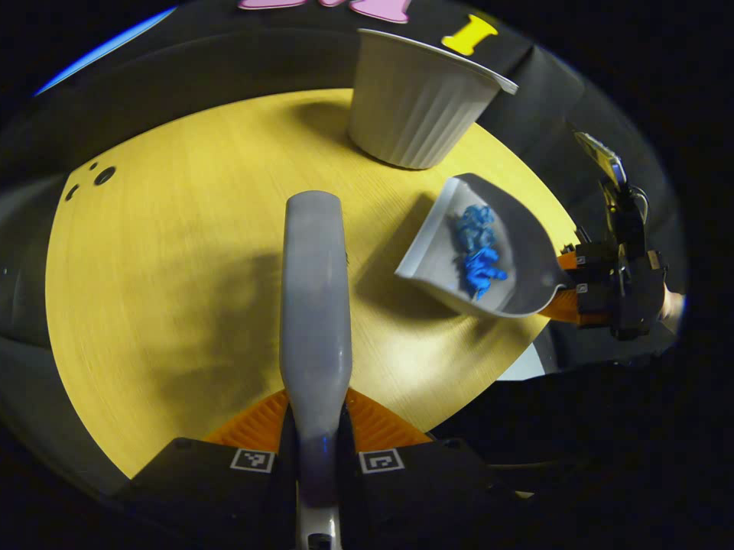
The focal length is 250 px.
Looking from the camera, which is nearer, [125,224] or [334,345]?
[334,345]

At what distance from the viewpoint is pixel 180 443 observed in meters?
0.049

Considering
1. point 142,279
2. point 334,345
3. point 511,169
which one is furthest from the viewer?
point 511,169

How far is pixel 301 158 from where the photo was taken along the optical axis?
0.275 metres

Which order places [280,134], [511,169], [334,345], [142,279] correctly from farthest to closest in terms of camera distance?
[511,169] → [280,134] → [142,279] → [334,345]

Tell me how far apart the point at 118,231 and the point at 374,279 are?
303 millimetres

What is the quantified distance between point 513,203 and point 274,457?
379 millimetres

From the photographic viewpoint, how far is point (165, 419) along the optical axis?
0.396 feet

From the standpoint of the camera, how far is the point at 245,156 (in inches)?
10.04

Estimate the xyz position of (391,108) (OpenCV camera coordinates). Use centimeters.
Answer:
(4.1, -21.7, 22.1)

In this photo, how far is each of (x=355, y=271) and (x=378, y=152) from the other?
0.652 ft

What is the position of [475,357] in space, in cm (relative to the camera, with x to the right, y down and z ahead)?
(12.2, 9.9, 23.5)

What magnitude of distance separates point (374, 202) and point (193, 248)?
20.5 centimetres

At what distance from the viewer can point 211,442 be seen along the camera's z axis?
0.056 m

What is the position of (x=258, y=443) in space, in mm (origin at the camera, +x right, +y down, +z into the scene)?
(-40, 79, 70)

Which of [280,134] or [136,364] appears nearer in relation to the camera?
[136,364]

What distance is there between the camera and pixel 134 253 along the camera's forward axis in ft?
0.544

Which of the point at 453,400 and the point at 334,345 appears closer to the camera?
the point at 334,345

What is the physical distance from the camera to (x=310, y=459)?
3.11 inches

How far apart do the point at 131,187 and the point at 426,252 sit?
38.6 centimetres

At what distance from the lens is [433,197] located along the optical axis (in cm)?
30.8

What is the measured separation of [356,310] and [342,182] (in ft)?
0.566

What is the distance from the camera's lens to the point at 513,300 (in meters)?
0.258
